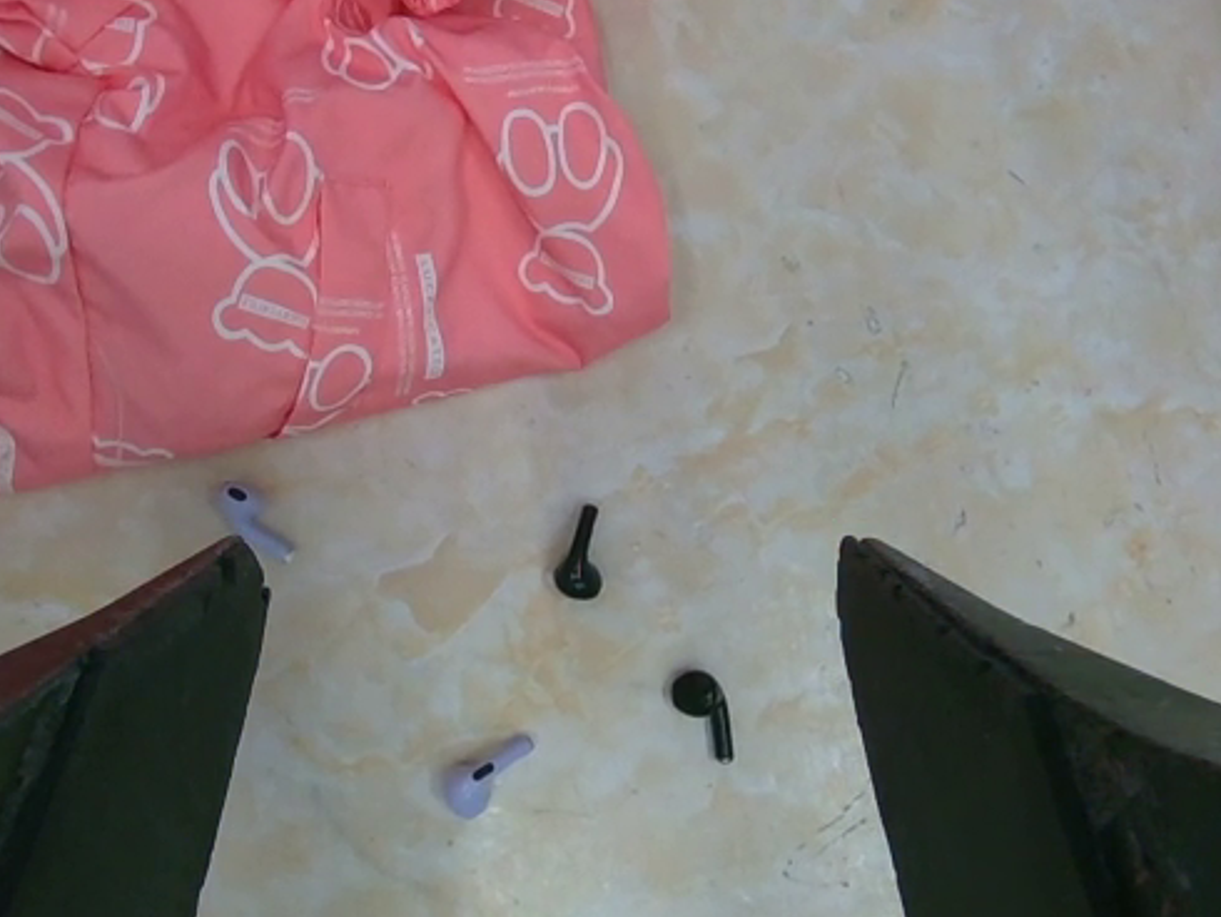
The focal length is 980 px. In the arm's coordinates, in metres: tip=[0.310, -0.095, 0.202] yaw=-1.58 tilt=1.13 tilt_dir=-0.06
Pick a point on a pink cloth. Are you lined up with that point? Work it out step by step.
Pink cloth: at (220, 175)
Spot straight below the gripper: (497, 634)
Offset right in the image ≈ -0.080 m
Offset up in the image ≈ 0.113 m
Image right, in the arm's axes = (cos(yaw), sin(yaw)) = (cos(-1.58), sin(-1.58)) = (-0.009, -1.000)
Image up, in the arm's axes = (-sin(yaw), cos(yaw)) = (1.000, -0.009)
Move = offset right · image right + offset up · image up = -0.080 · (-0.009, -1.000) + 0.113 · (1.000, -0.009) = (0.114, 0.079) m
Goal = tip + move = (0.310, -0.095) + (0.114, 0.079) = (0.424, -0.016) m
Distance to move = √(0.114² + 0.079²) = 0.139 m
Lined up (within 0.02 m)? 0.139 ≥ 0.02, so no
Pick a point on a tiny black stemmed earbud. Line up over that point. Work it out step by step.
Tiny black stemmed earbud: at (696, 693)
Spot straight below the gripper: (497, 634)
Offset right in the image ≈ 0.066 m
Offset up in the image ≈ -0.019 m
Image right, in the arm's axes = (cos(yaw), sin(yaw)) = (cos(-1.58), sin(-1.58)) = (-0.009, -1.000)
Image up, in the arm's axes = (-sin(yaw), cos(yaw)) = (1.000, -0.009)
Move = offset right · image right + offset up · image up = 0.066 · (-0.009, -1.000) + (-0.019) · (1.000, -0.009) = (-0.020, -0.066) m
Goal = tip + move = (0.310, -0.095) + (-0.020, -0.066) = (0.290, -0.161) m
Distance to move = √((-0.020)² + (-0.066)²) = 0.069 m
Lined up to begin with (within 0.02 m)? 0.069 ≥ 0.02, so no
